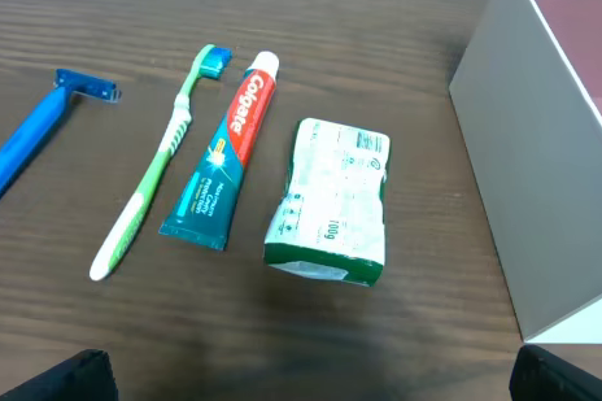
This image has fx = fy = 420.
Relative to the end effector, the green toothbrush at <151, 186> falls on the left.
Relative to the end effector, the green-white packet at <328, 200> falls on the right.
Relative to the end effector, the toothpaste tube at <223, 156> falls on the left.
Relative to the end effector, the blue razor at <16, 147> falls on the left.
Ignoring sideways offset, the toothpaste tube at <223, 156> is ahead of the fingertips along the gripper's pointing direction by 0.155 m.
